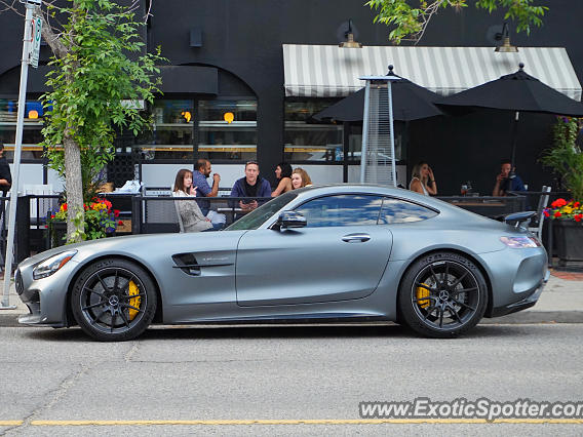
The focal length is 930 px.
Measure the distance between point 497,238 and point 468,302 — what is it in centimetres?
66

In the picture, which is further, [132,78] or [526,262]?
[132,78]

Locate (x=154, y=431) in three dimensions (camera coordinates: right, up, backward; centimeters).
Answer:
(-81, -126, -545)

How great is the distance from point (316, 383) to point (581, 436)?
2.03m

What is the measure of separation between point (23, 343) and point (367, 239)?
3.37 m

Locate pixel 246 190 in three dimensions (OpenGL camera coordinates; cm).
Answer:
(-66, 41, -1359)

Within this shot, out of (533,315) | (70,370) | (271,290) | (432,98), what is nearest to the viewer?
(70,370)

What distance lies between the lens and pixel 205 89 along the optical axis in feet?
54.0

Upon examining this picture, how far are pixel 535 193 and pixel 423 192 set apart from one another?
6.76 ft

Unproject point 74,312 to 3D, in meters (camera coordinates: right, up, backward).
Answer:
(-1.98, -0.86, -8.44)

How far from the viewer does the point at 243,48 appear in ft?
55.3

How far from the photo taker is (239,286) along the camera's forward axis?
8479mm

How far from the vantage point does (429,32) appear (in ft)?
56.0

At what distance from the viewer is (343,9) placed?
17.0 m

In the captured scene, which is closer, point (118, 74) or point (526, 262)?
point (526, 262)

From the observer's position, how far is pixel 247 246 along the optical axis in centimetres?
852

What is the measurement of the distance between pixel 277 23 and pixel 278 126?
189 cm

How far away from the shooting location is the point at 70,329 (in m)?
9.44

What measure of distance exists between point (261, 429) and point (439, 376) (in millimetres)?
1998

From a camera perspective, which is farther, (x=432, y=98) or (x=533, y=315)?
(x=432, y=98)

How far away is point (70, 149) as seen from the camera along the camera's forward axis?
12017 mm

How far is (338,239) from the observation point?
8632 mm

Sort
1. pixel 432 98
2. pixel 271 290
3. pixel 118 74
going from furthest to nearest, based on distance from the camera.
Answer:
pixel 432 98, pixel 118 74, pixel 271 290
